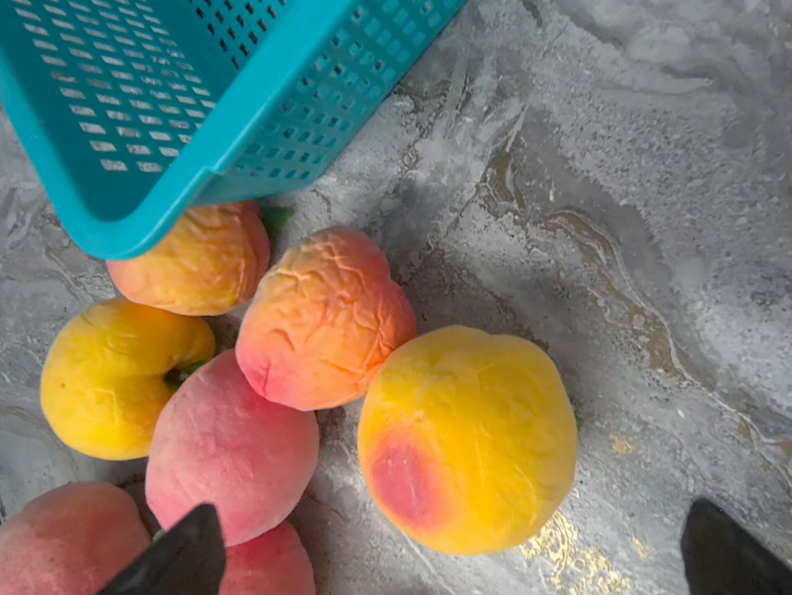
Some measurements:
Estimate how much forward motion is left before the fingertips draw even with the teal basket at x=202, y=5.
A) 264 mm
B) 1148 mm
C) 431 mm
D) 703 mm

A

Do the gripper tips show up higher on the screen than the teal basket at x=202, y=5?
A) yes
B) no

B

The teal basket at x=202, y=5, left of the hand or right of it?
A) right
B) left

B

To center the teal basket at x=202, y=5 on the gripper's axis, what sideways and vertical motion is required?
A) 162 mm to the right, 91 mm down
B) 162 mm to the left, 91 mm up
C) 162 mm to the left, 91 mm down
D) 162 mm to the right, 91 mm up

B

